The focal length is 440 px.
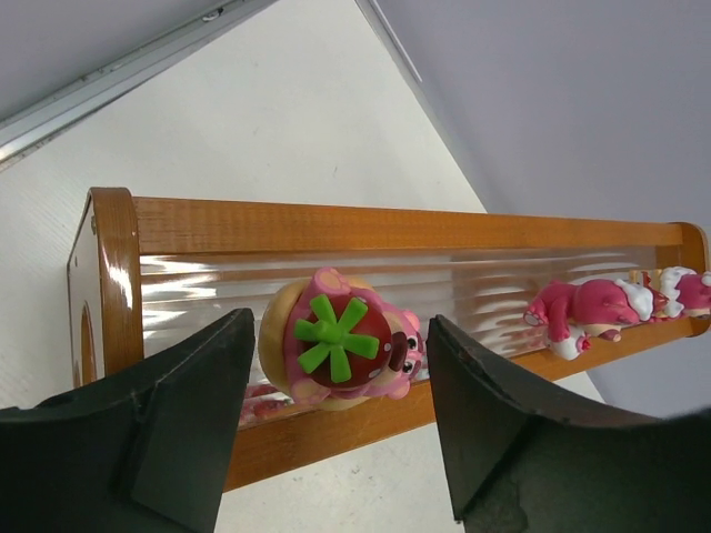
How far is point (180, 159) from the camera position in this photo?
0.438 metres

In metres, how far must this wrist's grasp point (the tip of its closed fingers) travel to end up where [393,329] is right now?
0.022

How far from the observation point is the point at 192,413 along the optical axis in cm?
9.6

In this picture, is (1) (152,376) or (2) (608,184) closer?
(1) (152,376)

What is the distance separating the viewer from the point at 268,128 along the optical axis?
49.7cm

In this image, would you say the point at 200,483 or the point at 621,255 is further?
the point at 621,255

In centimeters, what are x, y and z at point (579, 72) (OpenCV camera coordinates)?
(27.3, -24.0, 52.2)

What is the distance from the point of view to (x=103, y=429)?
0.062 m

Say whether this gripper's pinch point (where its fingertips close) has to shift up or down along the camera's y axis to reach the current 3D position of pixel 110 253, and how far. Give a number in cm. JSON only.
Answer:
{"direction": "up", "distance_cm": 2.2}

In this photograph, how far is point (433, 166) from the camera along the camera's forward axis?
2.118 feet

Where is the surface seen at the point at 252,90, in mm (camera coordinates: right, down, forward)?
(-113, -203, 488)

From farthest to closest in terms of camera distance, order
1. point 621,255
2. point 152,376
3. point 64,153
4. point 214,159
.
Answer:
1. point 214,159
2. point 64,153
3. point 621,255
4. point 152,376

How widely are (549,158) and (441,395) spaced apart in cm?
59.3

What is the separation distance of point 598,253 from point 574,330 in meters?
0.099

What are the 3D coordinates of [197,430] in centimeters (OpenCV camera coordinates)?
(-3.5, 3.6, 9.9)

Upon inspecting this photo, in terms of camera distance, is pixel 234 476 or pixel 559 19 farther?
pixel 559 19

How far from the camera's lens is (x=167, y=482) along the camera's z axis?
8.3 cm

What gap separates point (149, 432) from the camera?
76 mm

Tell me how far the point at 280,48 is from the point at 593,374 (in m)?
0.819

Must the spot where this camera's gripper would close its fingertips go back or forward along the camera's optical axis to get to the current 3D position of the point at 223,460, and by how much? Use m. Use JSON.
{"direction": "back", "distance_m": 0.030}

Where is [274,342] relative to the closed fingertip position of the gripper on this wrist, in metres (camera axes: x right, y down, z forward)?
(-0.023, 0.008, 0.005)

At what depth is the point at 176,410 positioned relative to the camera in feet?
0.286

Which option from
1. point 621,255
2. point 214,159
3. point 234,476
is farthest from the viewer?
point 214,159

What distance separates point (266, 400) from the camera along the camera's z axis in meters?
0.170

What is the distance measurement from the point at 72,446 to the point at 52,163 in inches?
16.08

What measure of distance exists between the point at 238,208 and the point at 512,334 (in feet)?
0.587

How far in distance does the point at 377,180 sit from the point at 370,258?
39.6 cm
